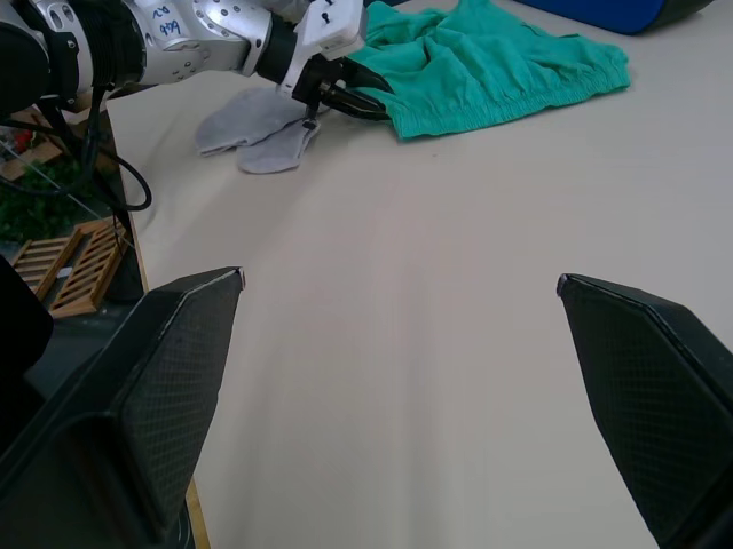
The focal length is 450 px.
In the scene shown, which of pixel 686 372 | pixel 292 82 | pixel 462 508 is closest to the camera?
pixel 686 372

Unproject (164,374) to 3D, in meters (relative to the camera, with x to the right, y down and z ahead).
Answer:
(-0.029, 0.015, 0.064)

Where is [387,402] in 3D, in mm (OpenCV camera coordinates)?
(11, 72, 247)

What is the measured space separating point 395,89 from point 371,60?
64 millimetres

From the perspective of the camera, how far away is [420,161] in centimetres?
42.0

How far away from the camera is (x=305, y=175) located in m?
0.444

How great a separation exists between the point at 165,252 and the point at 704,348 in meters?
0.399

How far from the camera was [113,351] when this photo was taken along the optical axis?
0.199ft

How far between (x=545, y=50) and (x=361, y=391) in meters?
0.419

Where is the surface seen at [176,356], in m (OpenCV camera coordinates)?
(-0.029, 0.013, 0.067)

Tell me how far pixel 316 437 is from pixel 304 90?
0.318 meters

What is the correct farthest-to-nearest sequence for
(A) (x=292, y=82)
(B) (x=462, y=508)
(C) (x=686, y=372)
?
(A) (x=292, y=82), (B) (x=462, y=508), (C) (x=686, y=372)

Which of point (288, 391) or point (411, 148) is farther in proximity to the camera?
point (411, 148)

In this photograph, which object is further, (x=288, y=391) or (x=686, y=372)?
(x=288, y=391)

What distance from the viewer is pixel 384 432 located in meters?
0.236

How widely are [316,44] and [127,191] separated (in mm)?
241

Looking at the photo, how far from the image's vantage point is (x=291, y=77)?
41.1 centimetres

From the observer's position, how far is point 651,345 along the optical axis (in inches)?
2.72

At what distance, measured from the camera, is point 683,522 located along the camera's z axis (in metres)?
0.062

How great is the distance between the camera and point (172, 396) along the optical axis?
0.217 feet

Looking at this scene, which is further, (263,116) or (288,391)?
(263,116)

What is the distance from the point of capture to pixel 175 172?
19.39 inches
